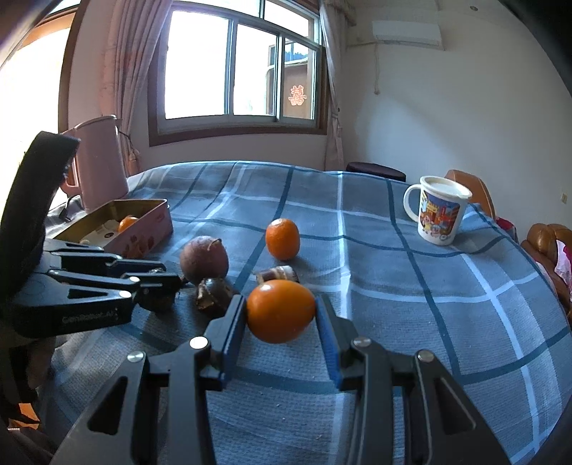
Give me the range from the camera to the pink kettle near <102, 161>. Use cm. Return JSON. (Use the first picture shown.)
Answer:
{"value_cm": 35.8}
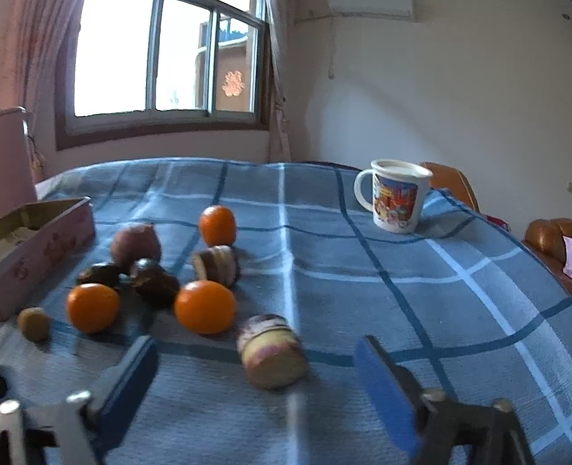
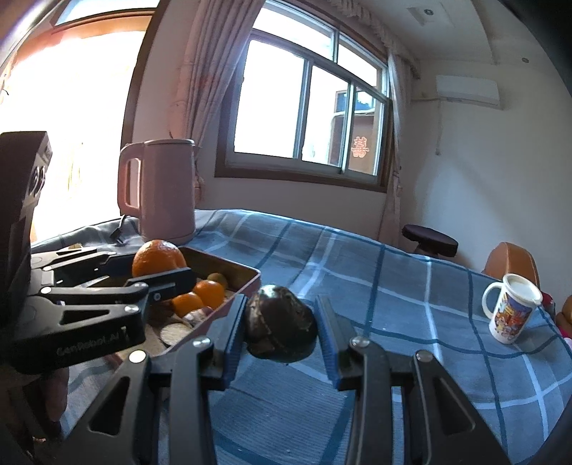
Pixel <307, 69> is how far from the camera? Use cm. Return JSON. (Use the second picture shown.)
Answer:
{"value_cm": 239.3}
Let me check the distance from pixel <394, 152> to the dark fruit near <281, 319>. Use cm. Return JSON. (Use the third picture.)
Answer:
{"value_cm": 252.0}
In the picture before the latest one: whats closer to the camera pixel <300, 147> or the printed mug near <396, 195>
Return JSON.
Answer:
{"value": "printed mug near <396, 195>"}
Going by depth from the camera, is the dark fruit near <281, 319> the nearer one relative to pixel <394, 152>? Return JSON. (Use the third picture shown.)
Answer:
{"value": true}
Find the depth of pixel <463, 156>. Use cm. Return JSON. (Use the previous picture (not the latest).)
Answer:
{"value_cm": 197.2}
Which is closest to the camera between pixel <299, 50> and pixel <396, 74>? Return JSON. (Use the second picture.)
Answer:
{"value": "pixel <396, 74>"}
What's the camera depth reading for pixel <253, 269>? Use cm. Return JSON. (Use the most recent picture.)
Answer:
{"value_cm": 28.2}
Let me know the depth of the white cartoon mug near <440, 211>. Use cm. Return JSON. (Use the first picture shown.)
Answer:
{"value_cm": 26.9}
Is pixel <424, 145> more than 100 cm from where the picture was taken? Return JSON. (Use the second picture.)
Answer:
{"value": true}
